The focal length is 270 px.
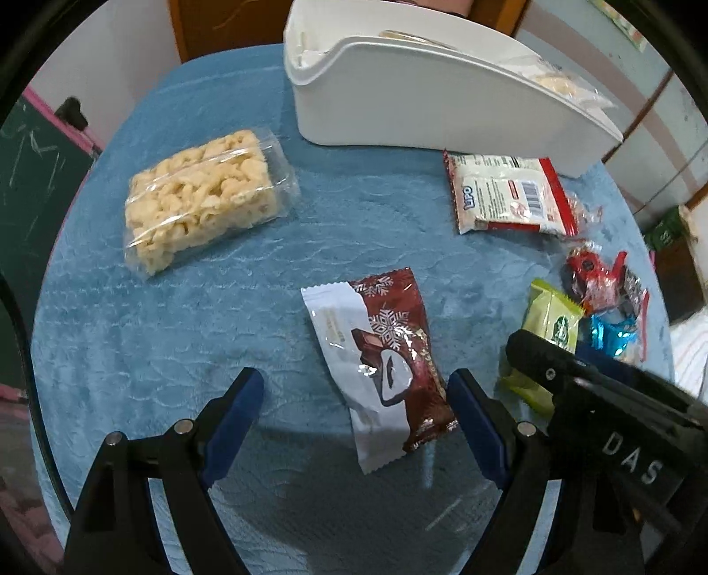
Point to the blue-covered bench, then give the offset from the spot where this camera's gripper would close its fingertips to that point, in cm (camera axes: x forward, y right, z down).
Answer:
[177, 310], offset (-1.1, -8.9, -3.0)

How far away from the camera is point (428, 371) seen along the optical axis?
110 millimetres

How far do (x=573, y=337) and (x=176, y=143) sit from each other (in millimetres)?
310

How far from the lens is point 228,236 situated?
0.133 m

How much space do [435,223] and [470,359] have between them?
3.14 inches

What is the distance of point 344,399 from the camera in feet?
0.374

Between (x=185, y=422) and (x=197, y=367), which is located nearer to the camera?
(x=185, y=422)

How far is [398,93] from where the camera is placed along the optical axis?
0.123 metres

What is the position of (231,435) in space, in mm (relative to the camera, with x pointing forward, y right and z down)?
(76, -40, 45)

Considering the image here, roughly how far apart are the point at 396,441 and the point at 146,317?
0.458 ft

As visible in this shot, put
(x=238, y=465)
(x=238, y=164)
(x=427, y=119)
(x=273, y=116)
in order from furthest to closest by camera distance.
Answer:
1. (x=273, y=116)
2. (x=427, y=119)
3. (x=238, y=164)
4. (x=238, y=465)

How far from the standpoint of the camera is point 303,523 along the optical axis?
0.302 feet

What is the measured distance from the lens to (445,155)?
165 mm

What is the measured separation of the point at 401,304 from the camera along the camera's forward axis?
0.120m

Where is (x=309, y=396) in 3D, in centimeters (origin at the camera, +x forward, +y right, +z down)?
(11.3, -1.8, 4.2)

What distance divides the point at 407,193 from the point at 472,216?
1.66 inches

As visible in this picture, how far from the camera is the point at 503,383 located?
0.123 m

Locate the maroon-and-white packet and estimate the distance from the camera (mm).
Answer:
(385, 363), 110 mm

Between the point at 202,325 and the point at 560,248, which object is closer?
the point at 202,325
